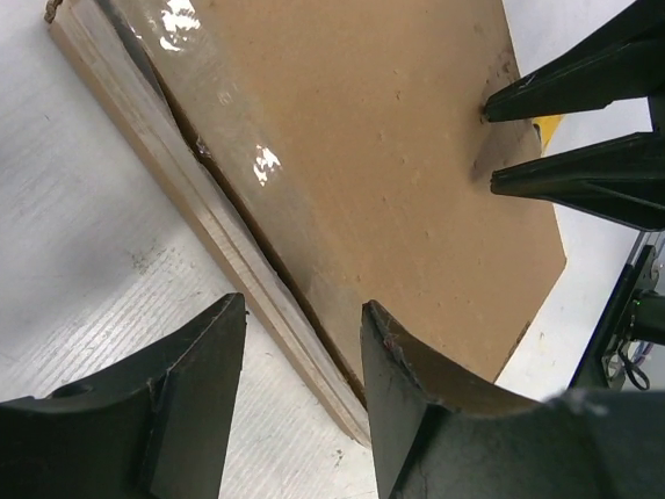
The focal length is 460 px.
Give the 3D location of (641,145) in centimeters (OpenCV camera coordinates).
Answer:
(12.5, -4.2, 18.8)

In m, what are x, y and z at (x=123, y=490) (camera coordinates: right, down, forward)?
(-0.030, 0.035, 0.063)

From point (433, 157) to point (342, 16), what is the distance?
74 mm

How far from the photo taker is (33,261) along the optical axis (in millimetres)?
160

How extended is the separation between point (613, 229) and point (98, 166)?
21.70 inches

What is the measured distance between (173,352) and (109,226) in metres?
0.103

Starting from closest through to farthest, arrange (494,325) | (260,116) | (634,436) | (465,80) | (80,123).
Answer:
1. (634,436)
2. (260,116)
3. (80,123)
4. (465,80)
5. (494,325)

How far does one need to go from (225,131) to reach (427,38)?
109mm

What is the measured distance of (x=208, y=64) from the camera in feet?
0.434

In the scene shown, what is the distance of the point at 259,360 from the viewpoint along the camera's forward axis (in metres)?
0.232

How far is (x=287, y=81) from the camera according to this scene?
0.497 feet

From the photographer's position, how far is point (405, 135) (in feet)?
0.638

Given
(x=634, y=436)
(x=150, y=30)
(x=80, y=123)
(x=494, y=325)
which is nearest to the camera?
(x=634, y=436)

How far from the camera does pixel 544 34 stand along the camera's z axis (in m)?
0.377

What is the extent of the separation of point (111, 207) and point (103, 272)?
2.6 centimetres

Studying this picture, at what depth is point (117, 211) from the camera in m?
0.178

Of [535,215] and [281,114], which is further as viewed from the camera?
[535,215]

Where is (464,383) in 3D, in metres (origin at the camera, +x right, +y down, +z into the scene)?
(0.024, 0.024, 0.083)

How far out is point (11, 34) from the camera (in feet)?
0.489

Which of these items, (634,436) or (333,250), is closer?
(634,436)

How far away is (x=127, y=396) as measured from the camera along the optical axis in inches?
2.66

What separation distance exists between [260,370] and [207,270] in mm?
62

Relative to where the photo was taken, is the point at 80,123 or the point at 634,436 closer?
the point at 634,436
